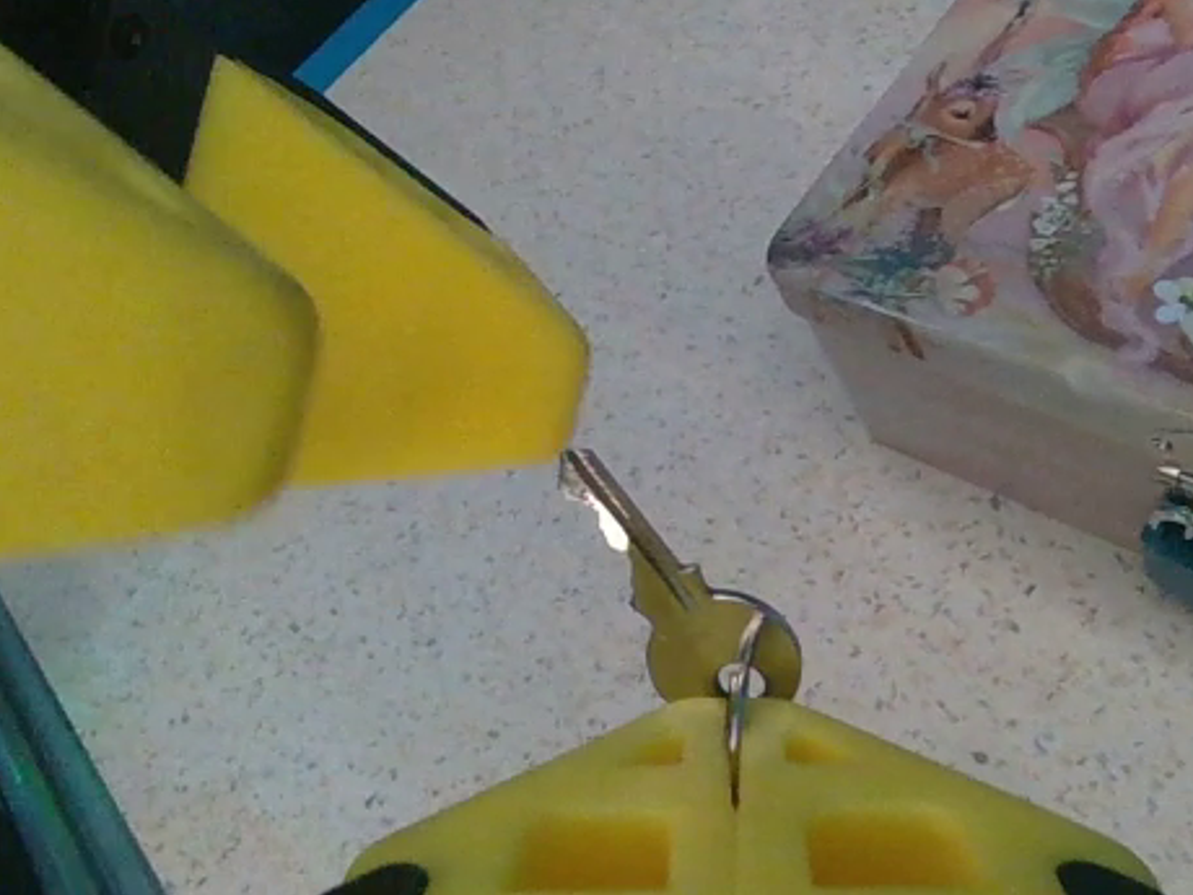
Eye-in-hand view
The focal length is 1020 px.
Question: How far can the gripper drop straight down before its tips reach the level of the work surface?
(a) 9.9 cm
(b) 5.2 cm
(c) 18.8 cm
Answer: c

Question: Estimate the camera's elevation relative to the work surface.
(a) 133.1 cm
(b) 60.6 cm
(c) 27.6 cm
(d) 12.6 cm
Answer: c

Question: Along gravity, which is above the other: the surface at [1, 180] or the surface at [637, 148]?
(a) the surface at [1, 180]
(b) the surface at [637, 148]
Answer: a

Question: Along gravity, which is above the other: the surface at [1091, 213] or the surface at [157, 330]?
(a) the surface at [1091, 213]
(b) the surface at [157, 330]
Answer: b

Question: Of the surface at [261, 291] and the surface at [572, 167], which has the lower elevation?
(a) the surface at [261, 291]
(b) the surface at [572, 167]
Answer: b

